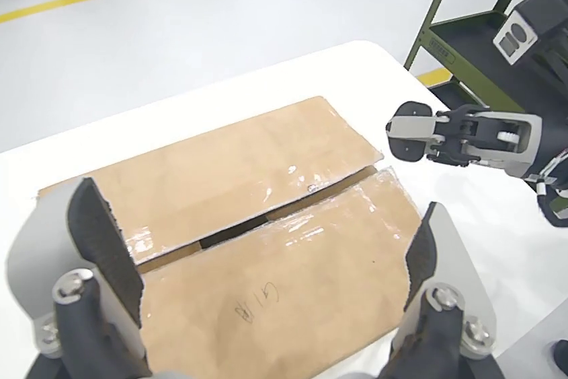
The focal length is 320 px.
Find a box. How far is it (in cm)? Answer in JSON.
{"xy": [267, 237], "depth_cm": 27.7}
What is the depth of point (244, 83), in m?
0.60
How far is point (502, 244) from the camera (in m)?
0.46
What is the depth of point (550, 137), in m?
0.24
